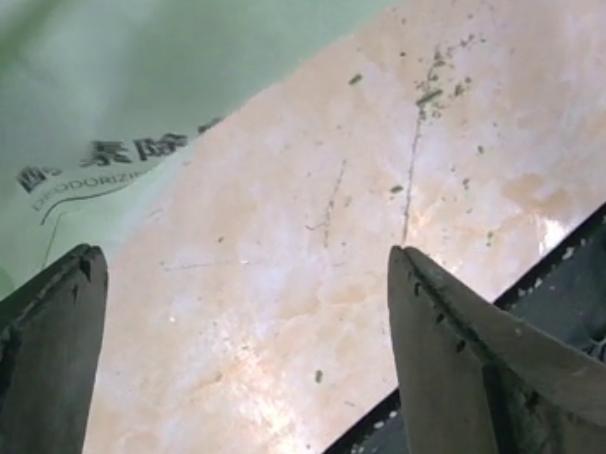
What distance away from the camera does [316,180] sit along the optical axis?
10.08 inches

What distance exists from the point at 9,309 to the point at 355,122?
0.567ft

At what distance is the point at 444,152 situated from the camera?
0.293 m

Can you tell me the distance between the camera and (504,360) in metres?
0.092

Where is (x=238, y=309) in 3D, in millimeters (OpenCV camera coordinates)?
(-23, 28, 252)

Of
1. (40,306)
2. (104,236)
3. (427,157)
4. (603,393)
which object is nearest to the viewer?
(603,393)

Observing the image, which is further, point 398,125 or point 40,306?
point 398,125

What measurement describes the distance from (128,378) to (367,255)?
0.331ft

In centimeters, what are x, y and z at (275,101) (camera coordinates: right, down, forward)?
(-0.9, -4.1, 23.6)

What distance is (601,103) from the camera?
352 millimetres

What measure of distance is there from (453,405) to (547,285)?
27.2 centimetres

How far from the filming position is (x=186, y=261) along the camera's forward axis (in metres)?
0.232

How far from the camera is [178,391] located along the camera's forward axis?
0.806 ft

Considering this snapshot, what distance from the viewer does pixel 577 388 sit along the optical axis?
0.270 feet

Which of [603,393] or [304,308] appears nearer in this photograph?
[603,393]

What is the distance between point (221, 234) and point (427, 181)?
9.5 cm

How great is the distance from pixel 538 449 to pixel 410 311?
2.27 inches

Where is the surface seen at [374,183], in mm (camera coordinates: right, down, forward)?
(26, -16, 274)

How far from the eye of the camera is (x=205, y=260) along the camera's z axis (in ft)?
0.776

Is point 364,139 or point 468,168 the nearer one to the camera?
point 364,139

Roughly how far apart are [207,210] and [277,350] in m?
0.064

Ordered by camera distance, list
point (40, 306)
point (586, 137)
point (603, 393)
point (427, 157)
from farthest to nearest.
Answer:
point (586, 137) > point (427, 157) > point (40, 306) > point (603, 393)

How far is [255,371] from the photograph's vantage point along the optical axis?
26.4cm
